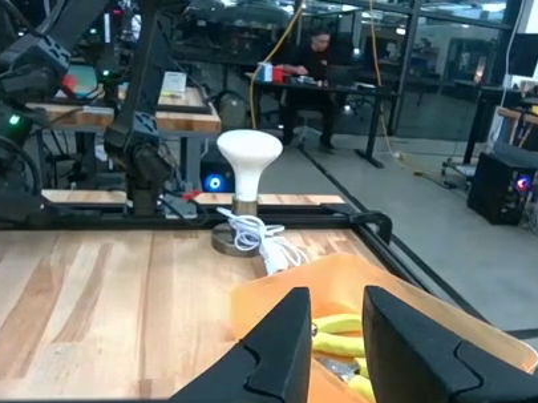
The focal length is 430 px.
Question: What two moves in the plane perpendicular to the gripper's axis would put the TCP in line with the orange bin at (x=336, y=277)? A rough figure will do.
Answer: The sideways and vertical offset from the gripper's axis to the orange bin at (x=336, y=277) is 3 centimeters right and 19 centimeters down.

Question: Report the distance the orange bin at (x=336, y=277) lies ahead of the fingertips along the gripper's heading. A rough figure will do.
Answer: Projected onto the approach axis, the distance from the fingertips to the orange bin comes to 40 centimeters.

